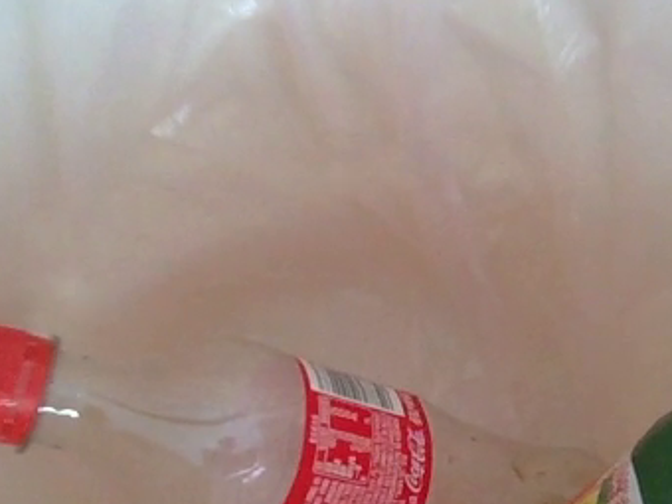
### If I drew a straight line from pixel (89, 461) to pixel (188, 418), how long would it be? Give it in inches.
Best guess: 1.1 in.

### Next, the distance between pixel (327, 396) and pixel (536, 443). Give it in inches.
Around 4.4 in.

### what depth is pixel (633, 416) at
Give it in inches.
Close to 9.5 in.

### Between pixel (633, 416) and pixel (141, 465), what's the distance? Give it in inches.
My estimate is 6.0 in.

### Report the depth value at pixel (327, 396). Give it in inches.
8.6 in or so.

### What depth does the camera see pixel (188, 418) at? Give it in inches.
8.3 in.

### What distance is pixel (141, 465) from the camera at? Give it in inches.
8.3 in.

